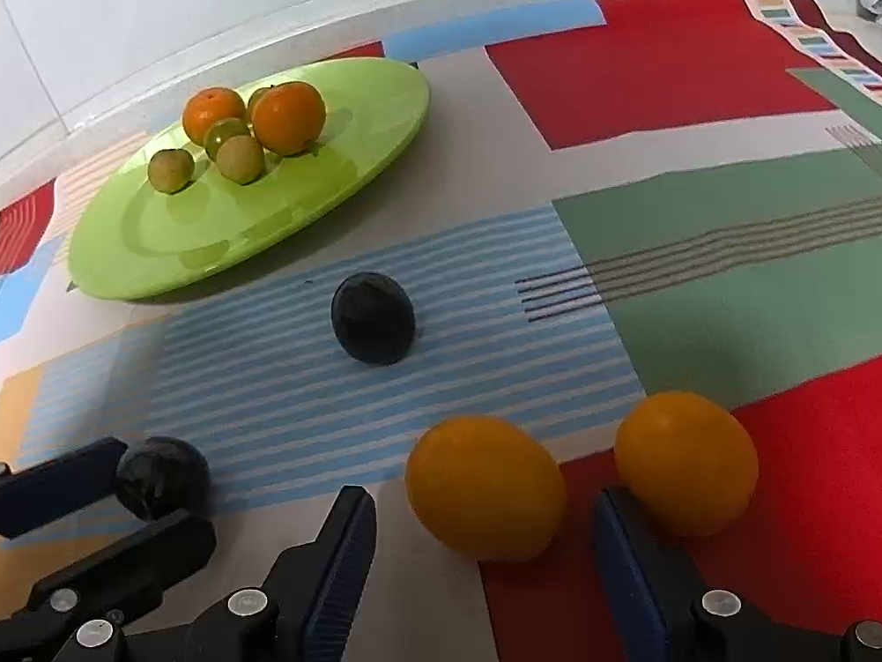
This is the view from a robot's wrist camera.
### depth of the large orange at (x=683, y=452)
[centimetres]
The depth is 10.6 cm.

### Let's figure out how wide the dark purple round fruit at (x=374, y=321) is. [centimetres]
About 2.5 cm, judging by the image.

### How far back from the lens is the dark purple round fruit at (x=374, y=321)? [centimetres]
Its depth is about 15.5 cm.

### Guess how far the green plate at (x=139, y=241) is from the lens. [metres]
Approximately 0.239 m.

